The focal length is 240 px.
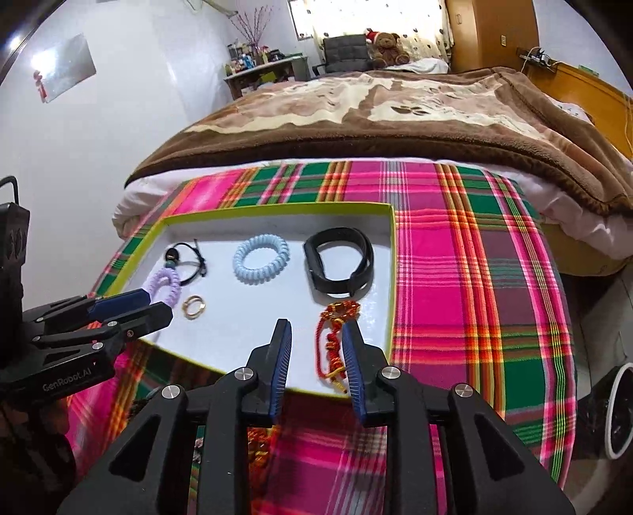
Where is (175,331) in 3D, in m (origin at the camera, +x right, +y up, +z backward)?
(-0.125, -0.059, -0.188)

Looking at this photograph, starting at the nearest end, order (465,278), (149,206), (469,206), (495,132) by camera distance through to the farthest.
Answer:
1. (465,278)
2. (469,206)
3. (495,132)
4. (149,206)

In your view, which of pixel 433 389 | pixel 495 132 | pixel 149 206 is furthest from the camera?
pixel 149 206

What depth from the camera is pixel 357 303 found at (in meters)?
0.17

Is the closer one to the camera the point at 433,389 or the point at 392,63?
the point at 433,389

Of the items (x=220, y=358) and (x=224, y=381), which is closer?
(x=224, y=381)

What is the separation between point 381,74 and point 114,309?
172.1 cm

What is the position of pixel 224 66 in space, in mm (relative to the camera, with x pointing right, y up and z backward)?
(-889, 1977, -1683)

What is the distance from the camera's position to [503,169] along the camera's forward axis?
31.0 cm

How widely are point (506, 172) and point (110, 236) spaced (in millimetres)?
1720

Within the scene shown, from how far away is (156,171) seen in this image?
577 mm

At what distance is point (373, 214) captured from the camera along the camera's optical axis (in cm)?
19.8

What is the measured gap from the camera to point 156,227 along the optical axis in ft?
0.85

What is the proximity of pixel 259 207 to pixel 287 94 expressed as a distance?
116.9 centimetres

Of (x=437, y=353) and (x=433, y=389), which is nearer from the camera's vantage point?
(x=433, y=389)

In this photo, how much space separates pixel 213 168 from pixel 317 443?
1.901 ft

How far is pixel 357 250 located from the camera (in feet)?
0.68

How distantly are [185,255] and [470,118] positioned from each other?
0.83 m

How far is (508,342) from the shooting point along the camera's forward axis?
0.407 ft

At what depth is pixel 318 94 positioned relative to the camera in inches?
34.69

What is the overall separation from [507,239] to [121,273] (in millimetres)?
406

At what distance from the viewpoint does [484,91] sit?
80.3 cm

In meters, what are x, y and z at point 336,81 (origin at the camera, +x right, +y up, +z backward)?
(0.129, 1.109, -1.151)
